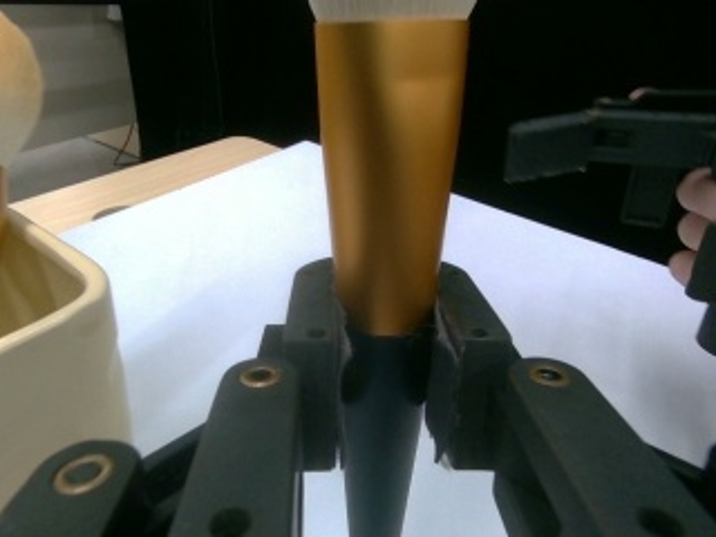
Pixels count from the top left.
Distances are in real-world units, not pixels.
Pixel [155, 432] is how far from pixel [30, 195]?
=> 1.693 m
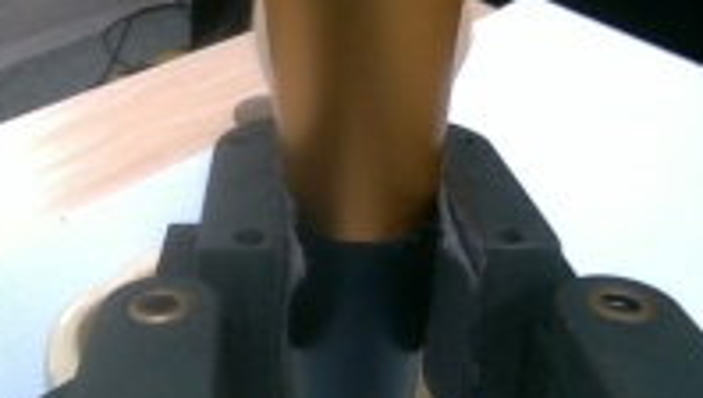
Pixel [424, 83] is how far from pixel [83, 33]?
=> 1.835 m
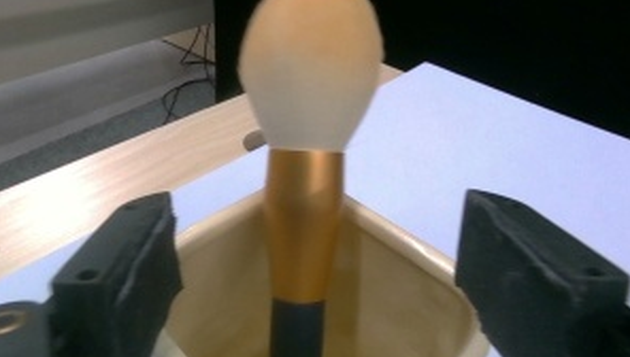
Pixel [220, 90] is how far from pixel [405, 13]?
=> 0.622 m
